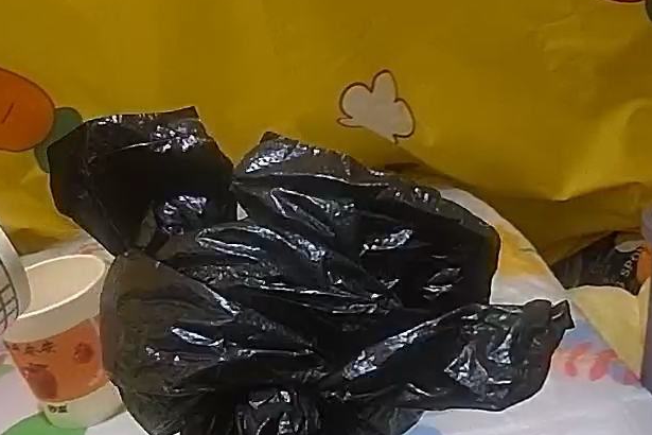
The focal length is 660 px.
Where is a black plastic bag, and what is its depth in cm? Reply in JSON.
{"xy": [297, 293], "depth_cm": 11.4}
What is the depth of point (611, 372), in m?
0.30
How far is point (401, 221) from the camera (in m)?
0.12
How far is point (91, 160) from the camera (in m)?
0.14
